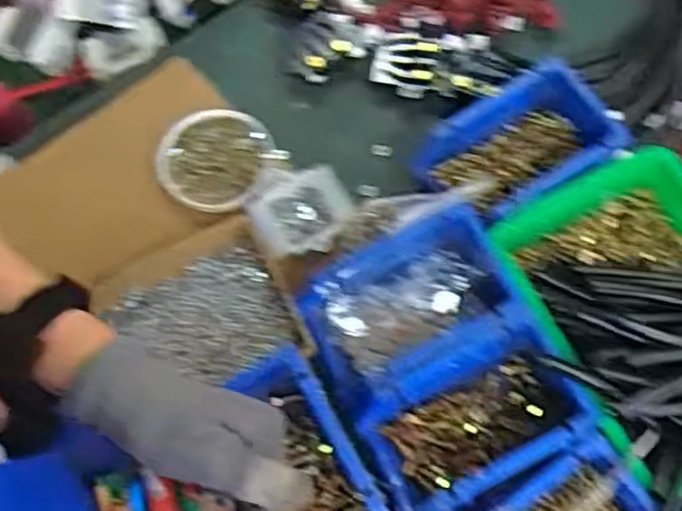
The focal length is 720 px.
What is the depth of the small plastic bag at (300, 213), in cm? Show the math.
Opposite edges: (256, 240), (344, 186)
Actual size ≈ 8.9 cm
Apparent size = √((344 − 256)² + (240 − 186)²) = 103 px
Distance = focal length × actual size ÷ apparent size = 720 × 8.9 ÷ 103 = 62.2 cm
